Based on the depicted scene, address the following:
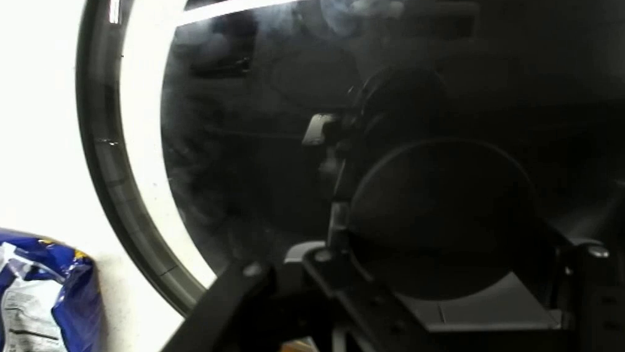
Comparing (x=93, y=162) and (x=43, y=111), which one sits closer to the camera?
(x=93, y=162)

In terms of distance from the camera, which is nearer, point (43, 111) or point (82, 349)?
point (43, 111)

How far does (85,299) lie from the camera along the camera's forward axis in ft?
1.121

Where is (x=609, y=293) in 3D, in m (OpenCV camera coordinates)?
(0.063, 0.025, 0.091)

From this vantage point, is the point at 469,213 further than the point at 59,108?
No

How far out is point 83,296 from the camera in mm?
339

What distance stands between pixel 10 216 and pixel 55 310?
0.079 metres

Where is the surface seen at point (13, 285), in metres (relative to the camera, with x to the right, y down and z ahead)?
(-0.203, 0.075, 0.323)

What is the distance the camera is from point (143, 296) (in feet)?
1.172

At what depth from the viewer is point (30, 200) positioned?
1.089ft

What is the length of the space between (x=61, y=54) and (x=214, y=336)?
25.7 centimetres

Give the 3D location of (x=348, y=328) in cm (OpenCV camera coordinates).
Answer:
(0.8, 3.1, 9.2)

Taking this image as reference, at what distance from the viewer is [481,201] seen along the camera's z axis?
13.6 cm

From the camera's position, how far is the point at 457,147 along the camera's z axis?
0.444 ft

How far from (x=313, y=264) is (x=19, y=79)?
0.269m

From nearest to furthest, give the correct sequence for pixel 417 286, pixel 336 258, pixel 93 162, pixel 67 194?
pixel 336 258, pixel 417 286, pixel 93 162, pixel 67 194

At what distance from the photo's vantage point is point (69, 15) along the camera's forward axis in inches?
10.81

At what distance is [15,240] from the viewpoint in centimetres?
33.0

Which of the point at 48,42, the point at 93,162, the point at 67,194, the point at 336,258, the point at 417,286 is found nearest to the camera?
the point at 336,258

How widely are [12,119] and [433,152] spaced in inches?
11.38

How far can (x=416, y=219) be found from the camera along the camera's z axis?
0.457ft

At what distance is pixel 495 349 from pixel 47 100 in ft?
1.003
